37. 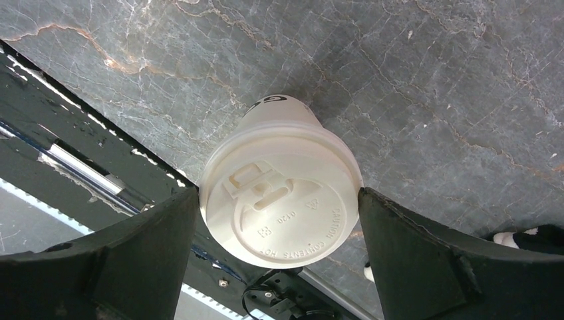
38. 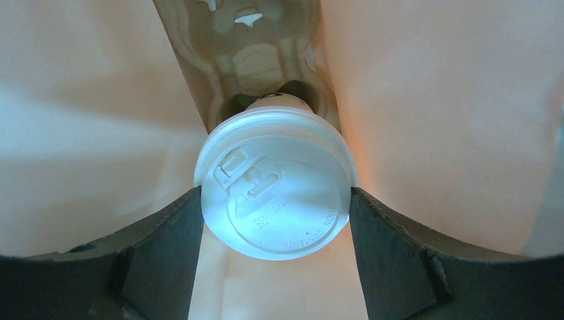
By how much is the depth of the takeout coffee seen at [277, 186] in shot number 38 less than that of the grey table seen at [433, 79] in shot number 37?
10.0 centimeters.

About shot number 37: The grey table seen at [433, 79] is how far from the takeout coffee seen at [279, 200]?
17.9 centimeters.

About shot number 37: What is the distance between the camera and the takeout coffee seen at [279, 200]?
14.0 centimeters.

